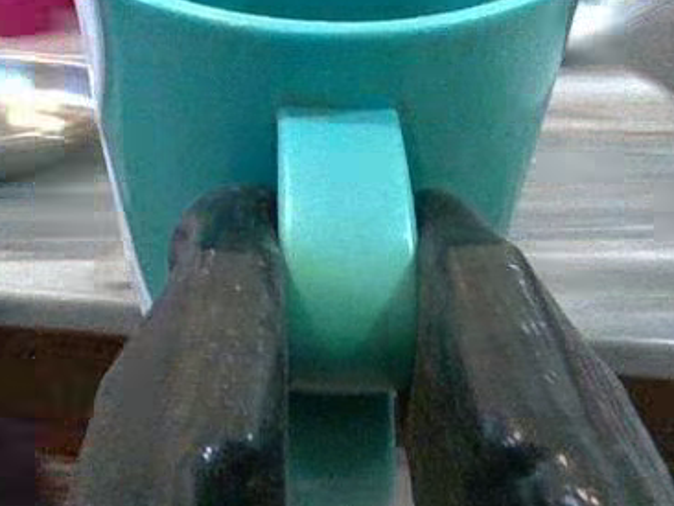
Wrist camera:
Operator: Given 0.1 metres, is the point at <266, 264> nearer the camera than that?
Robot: yes
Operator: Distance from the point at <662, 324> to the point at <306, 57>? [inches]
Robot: It comes to 9.6 inches.
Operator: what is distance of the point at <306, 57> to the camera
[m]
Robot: I'd estimate 0.083 metres.
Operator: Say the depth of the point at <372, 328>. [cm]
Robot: Roughly 7.5 centimetres from the viewpoint.
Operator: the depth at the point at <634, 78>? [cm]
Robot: 59.8 centimetres.
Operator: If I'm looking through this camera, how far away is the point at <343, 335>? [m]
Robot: It's 0.075 metres away.
